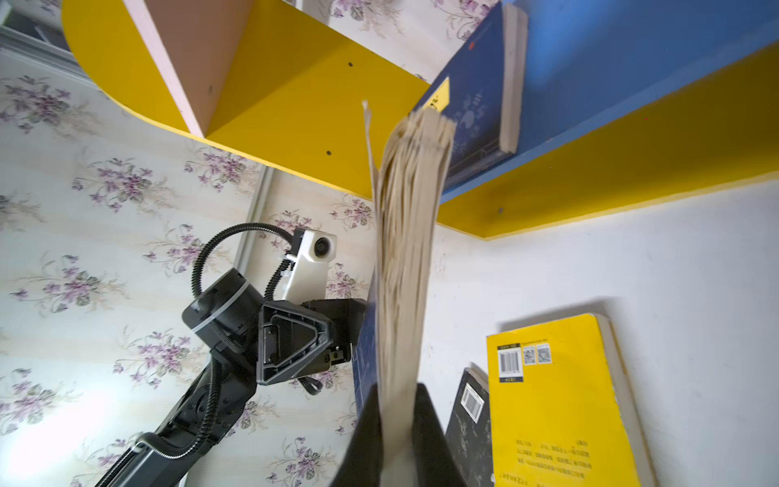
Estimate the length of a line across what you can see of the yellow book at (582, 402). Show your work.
Physical span ~ 13.9 cm
Edge pixels: (490, 408), (632, 399)
Apparent span = sqrt((632 - 490)**2 + (408 - 399)**2) = 142 px
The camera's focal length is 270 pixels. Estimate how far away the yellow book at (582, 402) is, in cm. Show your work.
Depth = focal length * physical span / apparent span = 270 * 13.9 / 142 = 26.4 cm
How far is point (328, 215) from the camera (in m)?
0.82
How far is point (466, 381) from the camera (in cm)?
39.0
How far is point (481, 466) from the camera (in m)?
0.33
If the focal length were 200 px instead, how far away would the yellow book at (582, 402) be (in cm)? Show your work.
Depth = focal length * physical span / apparent span = 200 * 13.9 / 142 = 19.6 cm
